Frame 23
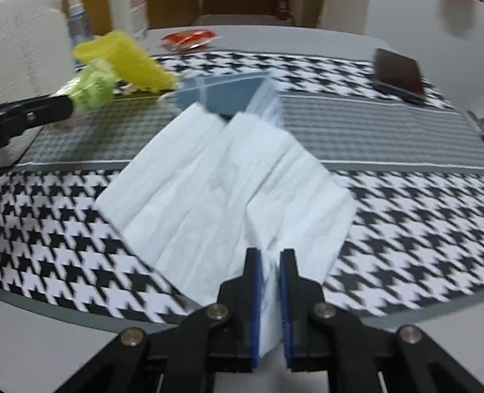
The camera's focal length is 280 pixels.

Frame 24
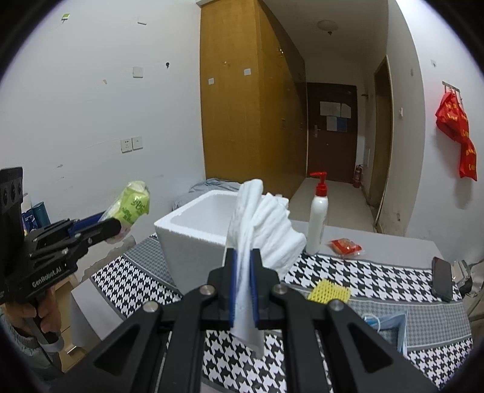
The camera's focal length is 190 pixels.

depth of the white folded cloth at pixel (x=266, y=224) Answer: 143 millimeters
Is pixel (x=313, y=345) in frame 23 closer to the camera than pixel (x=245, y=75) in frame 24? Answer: yes
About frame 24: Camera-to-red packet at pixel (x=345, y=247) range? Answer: 403 millimeters
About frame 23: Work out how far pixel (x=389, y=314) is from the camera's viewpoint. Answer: 134 millimeters
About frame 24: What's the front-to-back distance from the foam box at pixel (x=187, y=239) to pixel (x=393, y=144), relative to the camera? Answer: 1141 millimeters
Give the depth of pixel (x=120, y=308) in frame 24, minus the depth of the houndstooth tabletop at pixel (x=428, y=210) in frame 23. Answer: 91 millimeters
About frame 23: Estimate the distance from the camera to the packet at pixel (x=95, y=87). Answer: 186 millimeters
